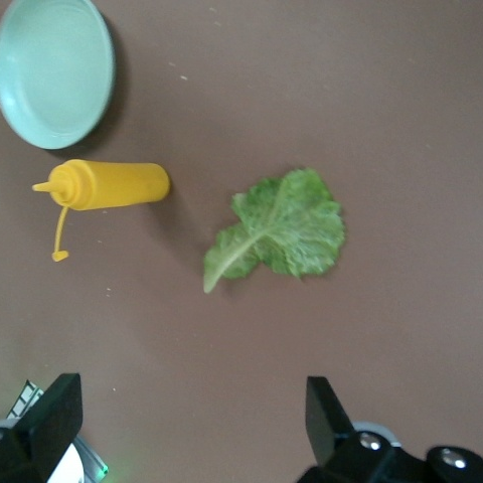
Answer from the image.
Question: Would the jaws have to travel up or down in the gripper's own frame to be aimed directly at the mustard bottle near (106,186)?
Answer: up

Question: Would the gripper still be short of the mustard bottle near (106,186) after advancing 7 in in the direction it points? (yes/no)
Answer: yes

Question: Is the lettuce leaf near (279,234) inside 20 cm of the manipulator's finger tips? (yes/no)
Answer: no

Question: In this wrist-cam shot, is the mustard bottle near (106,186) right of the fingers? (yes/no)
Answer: no

